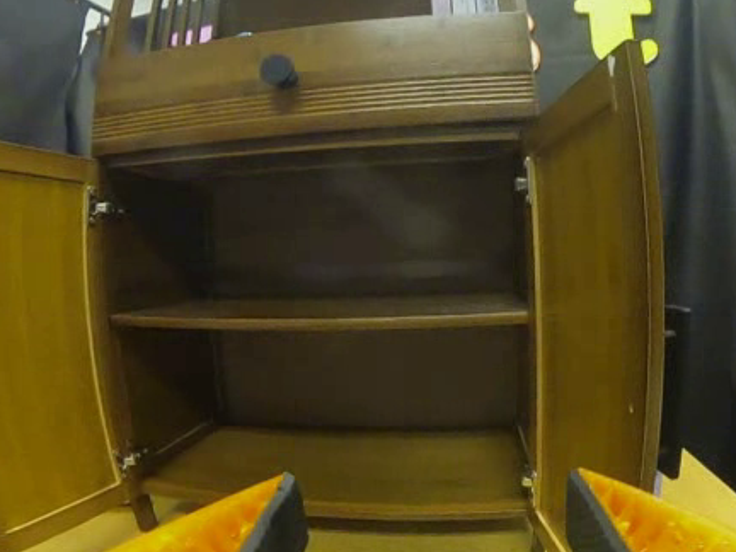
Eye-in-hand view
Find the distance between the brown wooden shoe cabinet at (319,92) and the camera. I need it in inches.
23.1in
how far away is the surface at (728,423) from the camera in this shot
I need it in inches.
38.1in
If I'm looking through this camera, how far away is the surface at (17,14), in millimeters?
1223mm
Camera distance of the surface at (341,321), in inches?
23.6in
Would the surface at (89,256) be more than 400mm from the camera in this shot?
yes
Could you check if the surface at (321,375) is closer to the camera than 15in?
no
